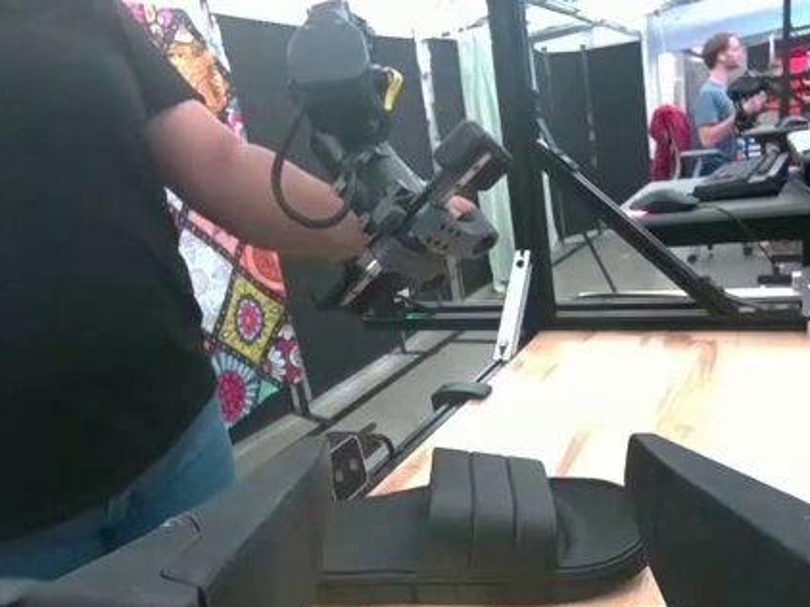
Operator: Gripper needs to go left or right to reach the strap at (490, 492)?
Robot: right
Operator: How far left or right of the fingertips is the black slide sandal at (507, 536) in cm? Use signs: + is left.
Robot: -4
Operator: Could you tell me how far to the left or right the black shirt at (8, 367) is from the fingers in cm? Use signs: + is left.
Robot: 31
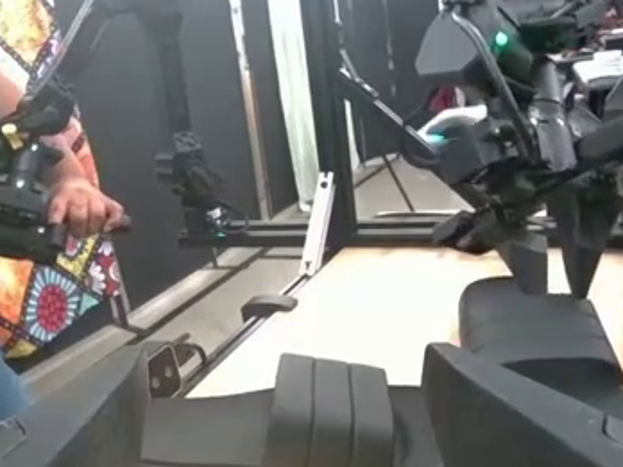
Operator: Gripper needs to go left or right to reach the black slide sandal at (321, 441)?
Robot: right
